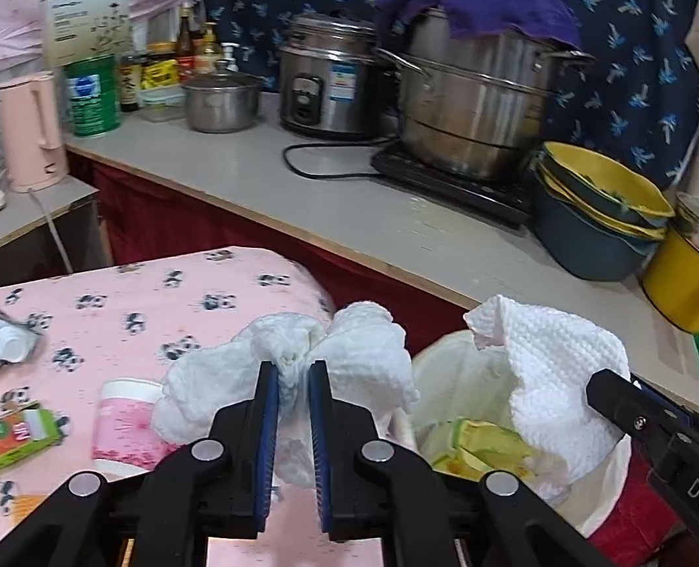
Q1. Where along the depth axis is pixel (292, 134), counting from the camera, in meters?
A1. That's 0.834 meters.

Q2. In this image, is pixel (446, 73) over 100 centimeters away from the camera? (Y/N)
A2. N

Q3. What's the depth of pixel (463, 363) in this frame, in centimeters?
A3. Around 44.3 centimeters.

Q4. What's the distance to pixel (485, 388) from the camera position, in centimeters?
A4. That's 46.9 centimeters.

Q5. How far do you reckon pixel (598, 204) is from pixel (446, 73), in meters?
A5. They're about 0.288 meters apart.

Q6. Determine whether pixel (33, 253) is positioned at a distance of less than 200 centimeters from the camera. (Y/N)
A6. Y

